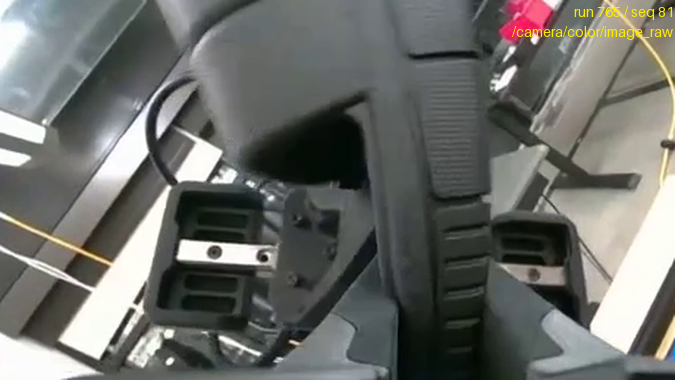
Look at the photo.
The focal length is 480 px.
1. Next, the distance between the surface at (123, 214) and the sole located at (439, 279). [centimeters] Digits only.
333
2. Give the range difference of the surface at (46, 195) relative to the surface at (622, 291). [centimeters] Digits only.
239
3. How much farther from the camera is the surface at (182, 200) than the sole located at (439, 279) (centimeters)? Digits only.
13
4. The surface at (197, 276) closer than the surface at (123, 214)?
Yes.
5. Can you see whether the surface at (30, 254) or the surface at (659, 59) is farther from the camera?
surface at (30, 254)
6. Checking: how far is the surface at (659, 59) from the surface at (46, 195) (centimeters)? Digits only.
367
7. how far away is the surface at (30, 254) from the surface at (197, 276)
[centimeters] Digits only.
331
